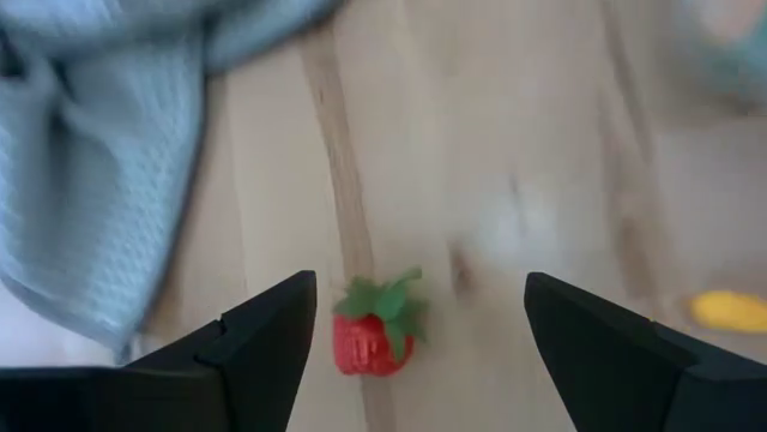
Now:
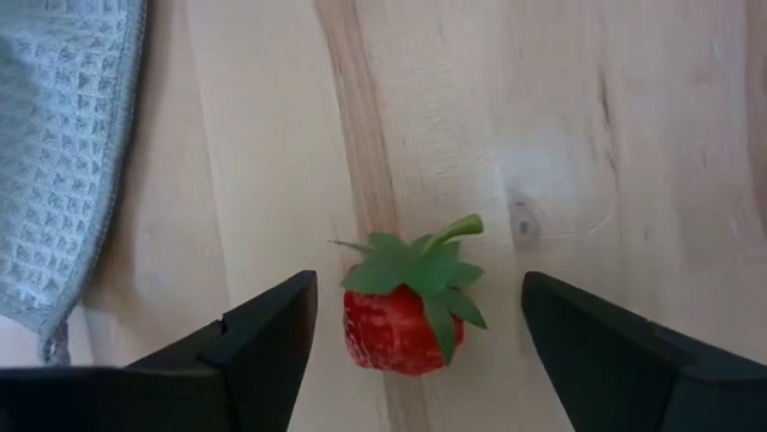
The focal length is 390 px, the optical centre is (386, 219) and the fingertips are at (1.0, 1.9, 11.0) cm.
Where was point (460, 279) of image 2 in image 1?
[410, 309]
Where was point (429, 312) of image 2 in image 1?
[388, 331]
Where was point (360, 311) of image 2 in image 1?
[343, 331]
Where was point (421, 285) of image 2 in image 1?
[383, 313]
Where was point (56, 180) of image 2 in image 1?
[129, 239]
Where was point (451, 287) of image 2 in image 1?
[403, 314]
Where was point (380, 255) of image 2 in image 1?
[357, 292]
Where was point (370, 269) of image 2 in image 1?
[351, 302]
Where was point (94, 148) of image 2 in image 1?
[159, 215]
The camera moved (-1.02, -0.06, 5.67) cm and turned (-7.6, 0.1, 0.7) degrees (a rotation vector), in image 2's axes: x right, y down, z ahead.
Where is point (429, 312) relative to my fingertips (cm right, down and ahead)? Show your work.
Same point in image 1: (388, 331)
Lens distortion: small
With the camera's turn undone = (388, 331) rotated by (7.6, -0.1, -0.7) degrees = (388, 277)
Shift in x = 388 - 429 = -41 px
Pixels from centre = 388 - 386 = 2 px
Depth = (focal length · move right - pixels from centre · move ahead) / shift = (390 · (-1.02) - 2 · 5.67) / (-41) = (-397.8 - 11.34) / (-41) = -409.14 / (-41) = 10.0 cm
Right of the camera = (x - centre x) · depth / focal length = (429 - 386) · 10.0 / 390 = 1.1 cm
Down from the camera = (y - centre y) · depth / focal length = (312 - 219) · 10.0 / 390 = 2.4 cm
From the fingertips = (right, down, depth) - fingertips = (1.1, 2.4, 10.0) - (1.0, 1.9, 11.0) = (0.1, 0.5, -1.0) cm
Between the fingers? yes
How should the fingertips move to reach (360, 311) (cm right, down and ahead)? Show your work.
Same point in image 1: (343, 331)
Lens distortion: small
With the camera's turn undone = (343, 331) rotated by (7.6, -0.1, -0.7) degrees = (345, 277)
Shift in y = 277 - 311 = -34 px
Pixels from centre = 277 - 219 = 58 px
Depth = (focal length · move down - pixels from centre · move ahead) / shift = (390 · (-0.06) - 58 · 5.67) / (-34) = (-23.4 - 328.86) / (-34) = -352.26 / (-34) = 10.4 cm
Right of the camera = (x - centre x) · depth / focal length = (360 - 386) · 10.4 / 390 = -0.7 cm
Down from the camera = (y - centre y) · depth / focal length = (311 - 219) · 10.4 / 390 = 2.5 cm
From the fingertips = (right, down, depth) - fingertips = (-0.7, 2.5, 10.4) - (1.0, 1.9, 11.0) = (-1.7, 0.6, -0.6) cm
Between the fingers? yes
